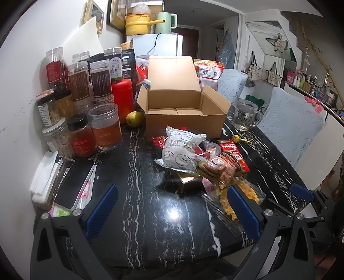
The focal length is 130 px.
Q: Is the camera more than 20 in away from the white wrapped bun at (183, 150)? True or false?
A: false
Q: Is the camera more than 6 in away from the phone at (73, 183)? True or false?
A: true
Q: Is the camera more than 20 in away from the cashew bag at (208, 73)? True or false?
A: true
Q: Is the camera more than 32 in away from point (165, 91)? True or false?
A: false
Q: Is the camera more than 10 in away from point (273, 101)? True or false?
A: true
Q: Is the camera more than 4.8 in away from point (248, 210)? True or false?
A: false
